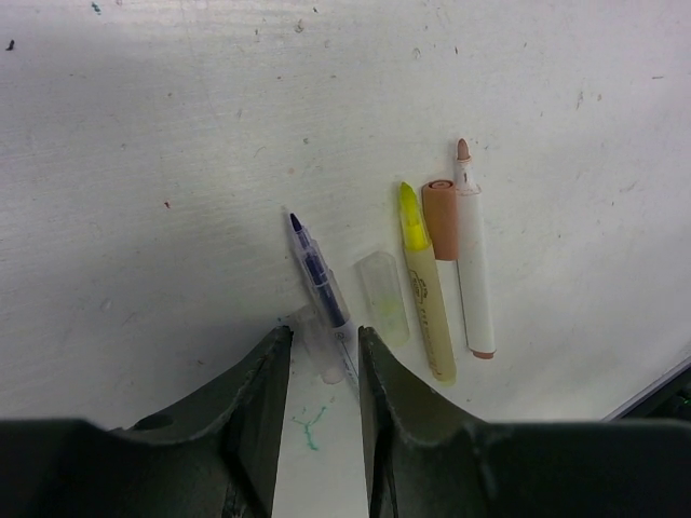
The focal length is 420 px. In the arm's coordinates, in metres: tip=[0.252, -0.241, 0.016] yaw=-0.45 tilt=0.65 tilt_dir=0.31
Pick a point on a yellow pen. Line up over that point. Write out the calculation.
Yellow pen: pixel (418, 248)
Where the gripper would land: (318, 320)
Error right in the image ≈ 0.040 m
Error up in the image ≈ 0.024 m
Image right, in the arm's axes = (cos(yaw), sin(yaw)) = (cos(-0.45), sin(-0.45)) = (0.900, -0.435)
Image up, in the arm's axes = (-sin(yaw), cos(yaw)) = (0.435, 0.900)
Move = error right × image right + error up × image up = 0.040 × (0.900, -0.435) + 0.024 × (0.435, 0.900) = (0.046, 0.004) m
Goal = tip + move = (0.252, -0.241) + (0.046, 0.004) = (0.298, -0.237) m
Length of the move = √(0.046² + 0.004²) = 0.046 m
Lined up before the move (within 0.02 m)? 0.046 ≥ 0.02, so no
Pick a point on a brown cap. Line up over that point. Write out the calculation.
Brown cap: pixel (439, 191)
Where the gripper would land: (318, 320)
Error right in the image ≈ 0.048 m
Error up in the image ≈ 0.044 m
Image right, in the arm's axes = (cos(yaw), sin(yaw)) = (cos(-0.45), sin(-0.45)) = (0.900, -0.435)
Image up, in the arm's axes = (-sin(yaw), cos(yaw)) = (0.435, 0.900)
Move = error right × image right + error up × image up = 0.048 × (0.900, -0.435) + 0.044 × (0.435, 0.900) = (0.062, 0.019) m
Goal = tip + move = (0.252, -0.241) + (0.062, 0.019) = (0.314, -0.222) m
Length of the move = √(0.062² + 0.019²) = 0.065 m
Lined up before the move (within 0.02 m)? 0.065 ≥ 0.02, so no
